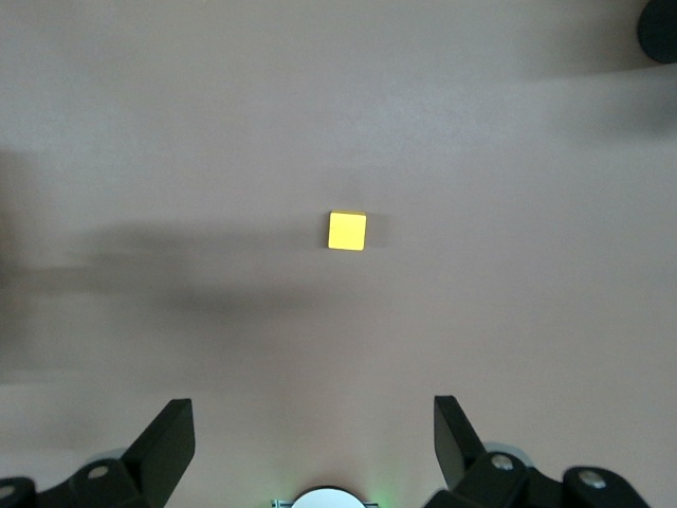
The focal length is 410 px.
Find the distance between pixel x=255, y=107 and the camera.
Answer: approx. 58.1cm
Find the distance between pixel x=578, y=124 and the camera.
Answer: approx. 57.5cm
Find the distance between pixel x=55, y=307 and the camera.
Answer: approx. 65.3cm
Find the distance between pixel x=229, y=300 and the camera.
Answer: approx. 64.4cm
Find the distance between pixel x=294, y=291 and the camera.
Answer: approx. 63.8cm
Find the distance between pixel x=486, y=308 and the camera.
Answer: approx. 63.6cm
